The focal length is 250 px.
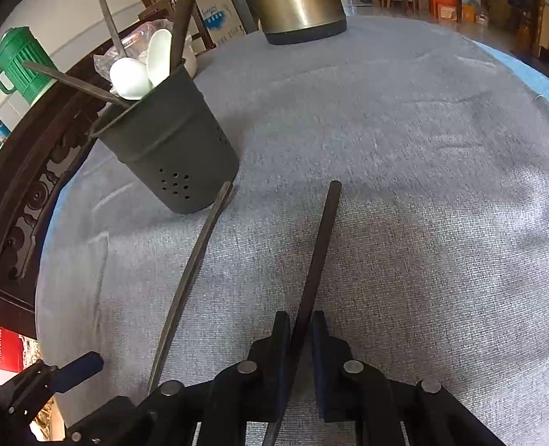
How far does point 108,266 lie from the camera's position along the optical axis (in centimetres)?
20.6

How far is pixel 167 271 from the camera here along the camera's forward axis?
175mm

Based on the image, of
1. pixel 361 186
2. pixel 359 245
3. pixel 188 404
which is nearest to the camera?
pixel 188 404

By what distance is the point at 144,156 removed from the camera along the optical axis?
0.143m

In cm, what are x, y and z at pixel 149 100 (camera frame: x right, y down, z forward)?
(-7.3, -7.2, 11.9)

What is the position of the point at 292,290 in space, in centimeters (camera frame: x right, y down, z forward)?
(1.0, 3.8, 13.6)

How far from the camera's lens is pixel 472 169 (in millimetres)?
134

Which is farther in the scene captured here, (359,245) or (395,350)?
(359,245)

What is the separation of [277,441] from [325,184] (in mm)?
162

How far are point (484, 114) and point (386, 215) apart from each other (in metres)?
0.158

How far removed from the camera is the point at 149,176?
0.524 feet

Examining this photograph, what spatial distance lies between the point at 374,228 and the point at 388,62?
9.76 inches

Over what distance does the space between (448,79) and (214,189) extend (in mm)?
274

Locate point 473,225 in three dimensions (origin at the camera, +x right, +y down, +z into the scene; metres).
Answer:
(0.119, -0.002, 0.116)

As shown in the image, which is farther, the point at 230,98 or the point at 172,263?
the point at 230,98

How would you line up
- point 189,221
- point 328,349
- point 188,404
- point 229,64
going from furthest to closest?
1. point 229,64
2. point 189,221
3. point 328,349
4. point 188,404

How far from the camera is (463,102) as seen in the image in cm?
17.2

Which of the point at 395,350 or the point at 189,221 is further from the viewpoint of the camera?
the point at 189,221

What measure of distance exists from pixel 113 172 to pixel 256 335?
324 millimetres

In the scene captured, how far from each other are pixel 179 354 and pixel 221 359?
3.3 centimetres

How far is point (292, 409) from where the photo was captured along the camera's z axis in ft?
0.333

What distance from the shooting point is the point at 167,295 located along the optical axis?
164mm

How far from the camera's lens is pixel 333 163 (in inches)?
6.93
